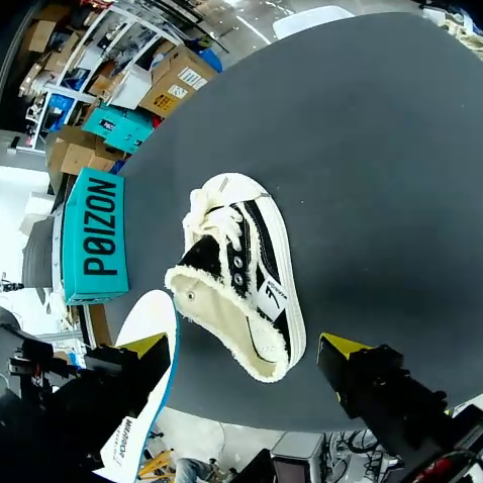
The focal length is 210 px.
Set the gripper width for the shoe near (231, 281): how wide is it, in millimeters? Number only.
130

